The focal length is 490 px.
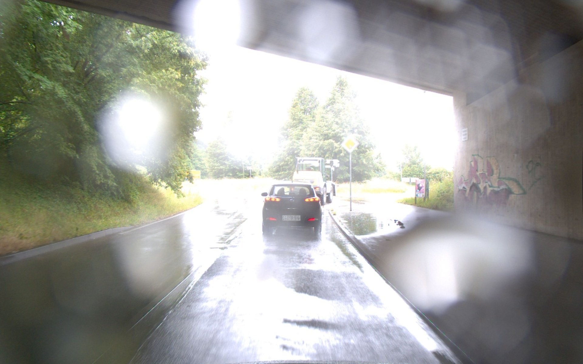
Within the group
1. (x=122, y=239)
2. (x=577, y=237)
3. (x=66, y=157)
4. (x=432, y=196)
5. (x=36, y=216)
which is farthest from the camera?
(x=432, y=196)

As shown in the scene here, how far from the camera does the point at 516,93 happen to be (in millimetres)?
13817

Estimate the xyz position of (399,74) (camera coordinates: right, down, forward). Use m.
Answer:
(3.20, -3.10, 15.20)

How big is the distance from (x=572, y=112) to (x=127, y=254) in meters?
10.2

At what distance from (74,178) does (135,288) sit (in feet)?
46.8

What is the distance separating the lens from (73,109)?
15.3 metres

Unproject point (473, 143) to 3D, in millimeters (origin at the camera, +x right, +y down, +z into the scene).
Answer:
(6129, -1172, 16977)

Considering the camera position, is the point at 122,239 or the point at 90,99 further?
the point at 90,99

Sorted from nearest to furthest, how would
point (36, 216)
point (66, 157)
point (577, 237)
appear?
point (577, 237), point (36, 216), point (66, 157)

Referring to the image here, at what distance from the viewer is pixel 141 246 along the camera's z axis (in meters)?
11.1

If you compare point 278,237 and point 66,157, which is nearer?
point 278,237

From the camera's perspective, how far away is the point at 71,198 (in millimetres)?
17654

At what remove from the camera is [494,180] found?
50.3 feet

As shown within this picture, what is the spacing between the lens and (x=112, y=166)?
814 inches

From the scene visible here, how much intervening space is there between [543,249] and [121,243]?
9.10m

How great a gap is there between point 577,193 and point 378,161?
1572 inches

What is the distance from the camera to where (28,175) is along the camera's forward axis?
1744 centimetres

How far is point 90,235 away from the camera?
1229 cm

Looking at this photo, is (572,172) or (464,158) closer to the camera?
(572,172)

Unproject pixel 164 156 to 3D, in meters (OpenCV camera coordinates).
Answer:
(-5.65, -0.93, 20.99)

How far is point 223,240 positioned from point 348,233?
11.3ft

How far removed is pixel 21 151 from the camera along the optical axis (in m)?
18.1

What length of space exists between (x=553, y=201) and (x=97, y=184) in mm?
16991
